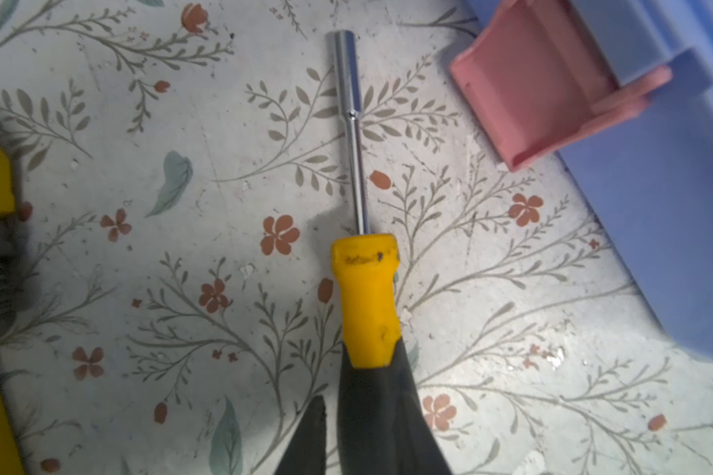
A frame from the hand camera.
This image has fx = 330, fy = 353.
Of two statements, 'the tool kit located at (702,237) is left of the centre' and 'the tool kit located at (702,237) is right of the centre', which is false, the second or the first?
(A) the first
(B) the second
(A) the first
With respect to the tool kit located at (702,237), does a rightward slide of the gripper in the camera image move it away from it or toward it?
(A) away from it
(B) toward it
(B) toward it
